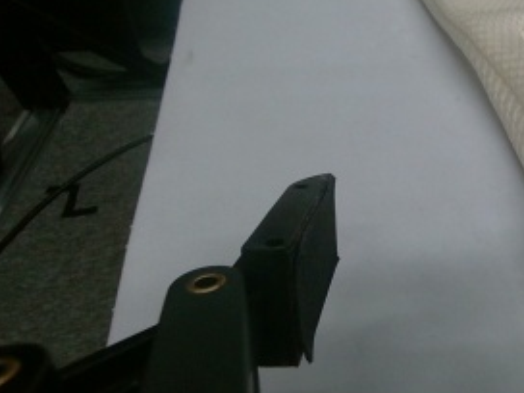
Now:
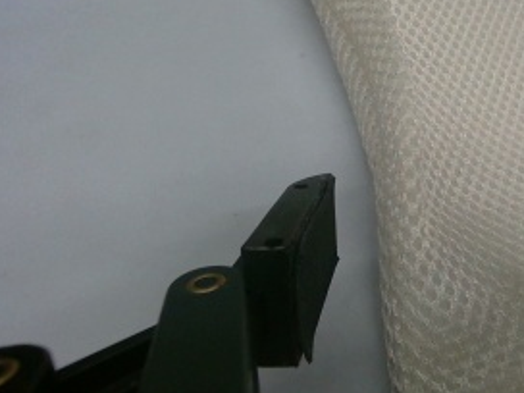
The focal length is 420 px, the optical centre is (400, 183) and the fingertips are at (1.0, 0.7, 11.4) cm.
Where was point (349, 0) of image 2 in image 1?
[507, 53]
